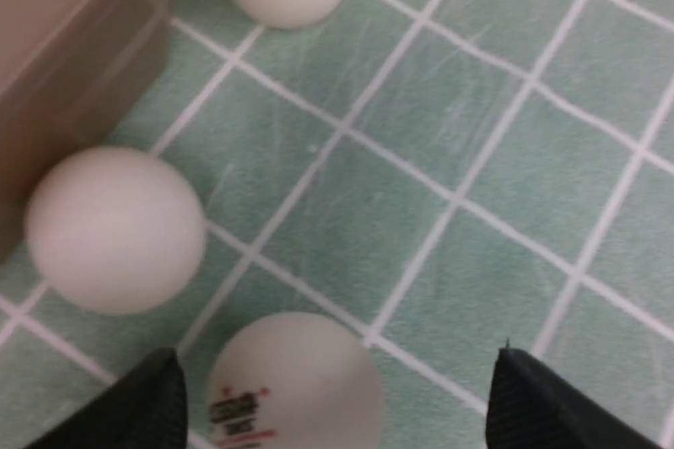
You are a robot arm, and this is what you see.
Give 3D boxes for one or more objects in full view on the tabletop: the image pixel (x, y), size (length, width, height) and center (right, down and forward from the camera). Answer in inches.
1. white ball: [113, 230], [1.4, 1.4, 1.5], [-1.9, 0.2, 5.7] in

